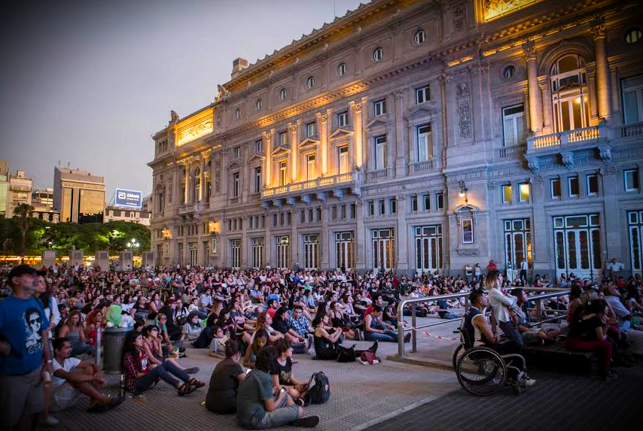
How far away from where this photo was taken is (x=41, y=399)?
177 inches

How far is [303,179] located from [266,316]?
1132 inches

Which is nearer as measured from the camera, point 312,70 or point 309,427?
point 309,427

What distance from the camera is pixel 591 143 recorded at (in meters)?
21.4

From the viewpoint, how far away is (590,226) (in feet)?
73.6

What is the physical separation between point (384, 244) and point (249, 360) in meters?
23.9

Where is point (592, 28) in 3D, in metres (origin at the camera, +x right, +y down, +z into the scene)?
(14.90, -10.32, 22.62)

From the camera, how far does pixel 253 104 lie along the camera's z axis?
145 ft

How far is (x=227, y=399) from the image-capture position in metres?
6.31

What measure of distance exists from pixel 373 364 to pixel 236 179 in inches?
1514

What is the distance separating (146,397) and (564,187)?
77.3ft

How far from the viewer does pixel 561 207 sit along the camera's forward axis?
23.2 m

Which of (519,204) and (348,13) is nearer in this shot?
(519,204)

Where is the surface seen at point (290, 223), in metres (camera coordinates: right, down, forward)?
(-2.93, 0.71, 38.59)

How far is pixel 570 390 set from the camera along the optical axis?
6.91 metres

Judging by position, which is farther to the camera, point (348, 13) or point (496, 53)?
point (348, 13)

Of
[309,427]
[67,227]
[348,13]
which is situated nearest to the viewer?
[309,427]

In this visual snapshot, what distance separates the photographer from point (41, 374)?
14.9ft

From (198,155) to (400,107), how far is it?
96.6 feet

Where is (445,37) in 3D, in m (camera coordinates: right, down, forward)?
(8.44, -12.10, 28.00)

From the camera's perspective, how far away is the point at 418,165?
96.3ft

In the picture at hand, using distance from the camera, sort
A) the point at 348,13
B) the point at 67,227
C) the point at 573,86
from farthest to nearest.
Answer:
the point at 67,227 → the point at 348,13 → the point at 573,86

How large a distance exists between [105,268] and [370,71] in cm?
3527
